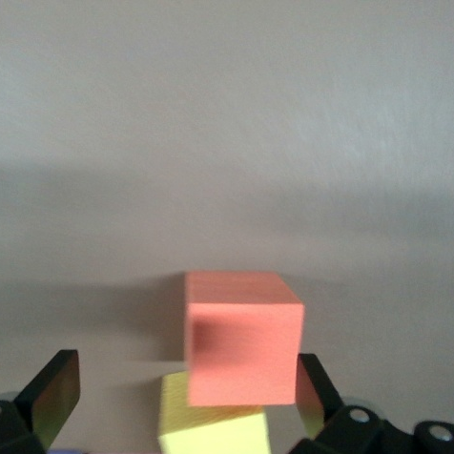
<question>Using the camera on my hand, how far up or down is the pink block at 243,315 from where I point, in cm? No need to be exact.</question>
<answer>Up by 2 centimeters</answer>
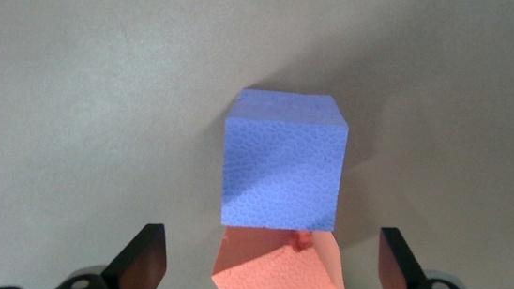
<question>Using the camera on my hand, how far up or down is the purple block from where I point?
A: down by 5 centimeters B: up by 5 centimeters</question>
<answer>B: up by 5 centimeters</answer>
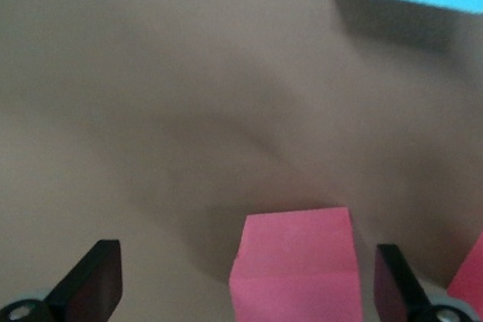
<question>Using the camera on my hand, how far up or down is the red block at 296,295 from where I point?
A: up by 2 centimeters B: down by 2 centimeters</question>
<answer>B: down by 2 centimeters</answer>
